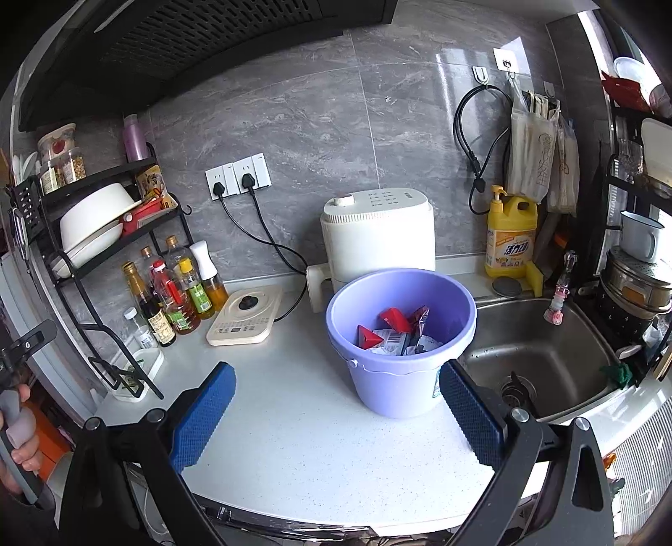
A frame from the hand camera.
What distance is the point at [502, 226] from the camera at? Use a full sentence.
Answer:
The range from the camera to the point at [502, 226] is 19.9 in.
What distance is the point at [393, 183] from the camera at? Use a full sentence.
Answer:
The range from the camera to the point at [393, 183] is 22.3 in.
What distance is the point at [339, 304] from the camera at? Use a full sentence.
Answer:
The range from the camera to the point at [339, 304] is 14.1 in.
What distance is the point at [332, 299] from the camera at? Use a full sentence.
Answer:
The range from the camera to the point at [332, 299] is 14.0 in.
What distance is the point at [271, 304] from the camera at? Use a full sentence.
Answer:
The range from the camera to the point at [271, 304] is 25.0 in.
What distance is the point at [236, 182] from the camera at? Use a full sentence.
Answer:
The range from the camera to the point at [236, 182] is 22.8 in.
